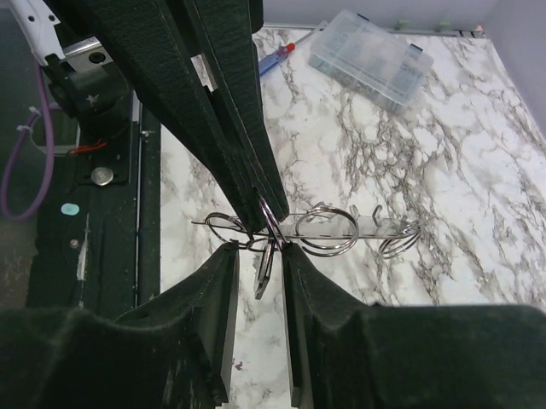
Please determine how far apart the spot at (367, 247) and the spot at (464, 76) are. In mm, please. 452 millimeters.
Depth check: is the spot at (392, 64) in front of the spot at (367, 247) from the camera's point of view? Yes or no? No.
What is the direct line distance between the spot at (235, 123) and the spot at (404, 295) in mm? 450 millimeters.
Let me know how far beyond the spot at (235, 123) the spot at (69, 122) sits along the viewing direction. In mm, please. 407 millimeters.
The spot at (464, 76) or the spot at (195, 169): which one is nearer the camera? The spot at (195, 169).
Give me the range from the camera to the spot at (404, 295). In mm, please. 474 millimeters.
